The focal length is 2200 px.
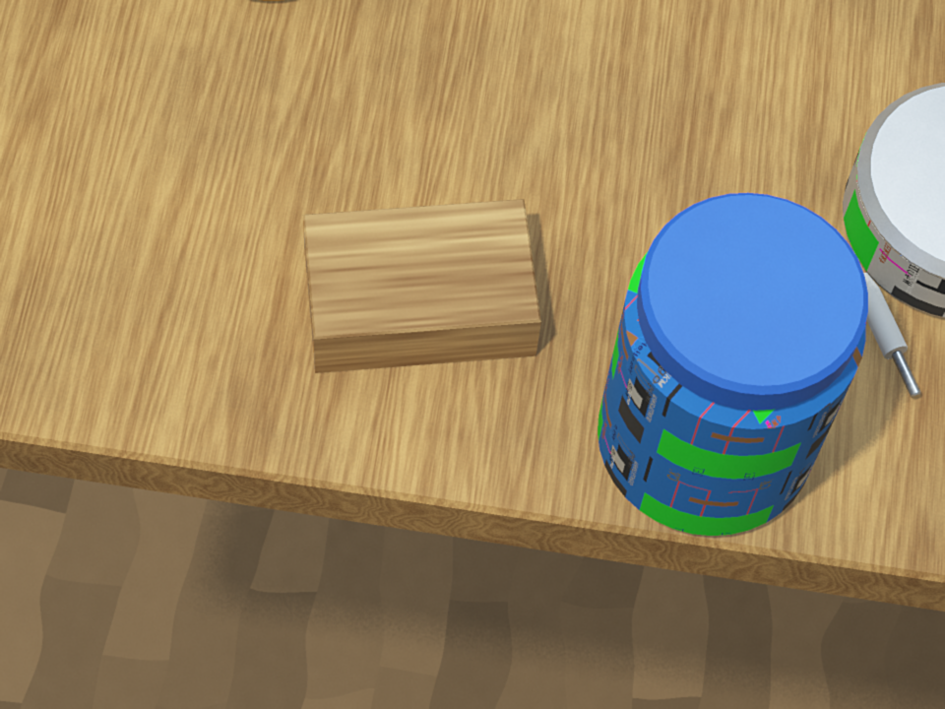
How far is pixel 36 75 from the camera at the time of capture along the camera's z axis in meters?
0.825

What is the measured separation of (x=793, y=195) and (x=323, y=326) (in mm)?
189

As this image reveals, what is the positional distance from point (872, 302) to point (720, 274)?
136 mm

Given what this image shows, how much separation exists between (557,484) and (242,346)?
0.122 meters

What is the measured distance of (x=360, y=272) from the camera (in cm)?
76.2

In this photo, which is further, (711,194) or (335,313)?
(711,194)

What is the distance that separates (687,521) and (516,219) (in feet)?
0.405

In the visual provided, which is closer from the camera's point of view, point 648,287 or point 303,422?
point 648,287

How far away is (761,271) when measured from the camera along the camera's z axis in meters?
0.672

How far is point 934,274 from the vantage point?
769 millimetres

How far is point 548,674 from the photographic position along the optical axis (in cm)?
169.1

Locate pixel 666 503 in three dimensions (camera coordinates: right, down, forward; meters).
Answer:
(0.065, 0.050, 0.733)

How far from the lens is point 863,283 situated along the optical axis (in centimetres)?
67.3

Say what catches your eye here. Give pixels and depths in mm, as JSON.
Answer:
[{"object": "plug", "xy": [889, 335], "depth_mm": 782}, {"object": "jar", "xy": [730, 362], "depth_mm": 657}]

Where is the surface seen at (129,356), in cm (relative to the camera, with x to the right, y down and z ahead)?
(-12.1, 0.1, 77.4)

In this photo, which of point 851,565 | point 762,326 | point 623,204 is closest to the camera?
point 762,326

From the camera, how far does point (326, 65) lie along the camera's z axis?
833 millimetres

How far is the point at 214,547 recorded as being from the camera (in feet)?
5.660
